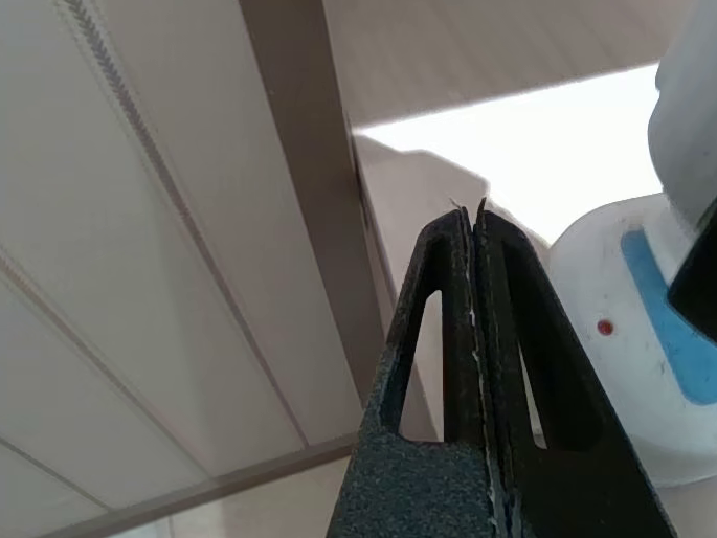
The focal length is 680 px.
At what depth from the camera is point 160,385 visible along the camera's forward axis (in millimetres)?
636

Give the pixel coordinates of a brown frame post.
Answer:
(305,135)

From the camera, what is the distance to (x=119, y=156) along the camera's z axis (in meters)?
0.42

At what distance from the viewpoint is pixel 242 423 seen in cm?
74.2

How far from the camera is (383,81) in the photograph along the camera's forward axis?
0.22 m

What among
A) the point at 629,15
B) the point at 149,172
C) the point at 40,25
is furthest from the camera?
the point at 149,172

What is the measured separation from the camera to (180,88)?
1.287ft

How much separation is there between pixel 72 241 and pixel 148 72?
0.465 feet

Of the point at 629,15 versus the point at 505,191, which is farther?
the point at 629,15

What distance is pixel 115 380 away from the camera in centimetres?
60.7

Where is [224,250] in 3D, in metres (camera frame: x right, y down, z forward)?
(-0.097, -0.013, 0.512)

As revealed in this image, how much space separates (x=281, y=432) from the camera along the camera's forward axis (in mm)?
787

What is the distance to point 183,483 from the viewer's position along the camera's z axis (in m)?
0.81

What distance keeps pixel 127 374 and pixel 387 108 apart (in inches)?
18.15

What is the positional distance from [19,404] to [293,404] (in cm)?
26.0

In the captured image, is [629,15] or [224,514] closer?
[629,15]

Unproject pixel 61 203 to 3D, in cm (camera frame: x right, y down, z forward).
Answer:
(-18.1, -4.0, 43.6)

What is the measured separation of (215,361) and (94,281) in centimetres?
16.0
